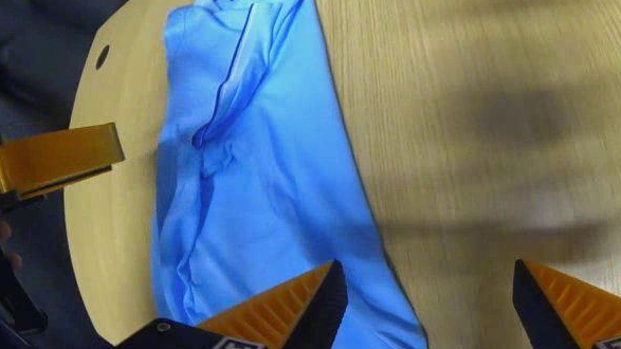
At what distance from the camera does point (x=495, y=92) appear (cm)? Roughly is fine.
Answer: 17
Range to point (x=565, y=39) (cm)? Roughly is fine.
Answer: 14
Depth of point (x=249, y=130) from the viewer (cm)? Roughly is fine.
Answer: 25
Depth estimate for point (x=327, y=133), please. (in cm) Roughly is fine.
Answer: 22
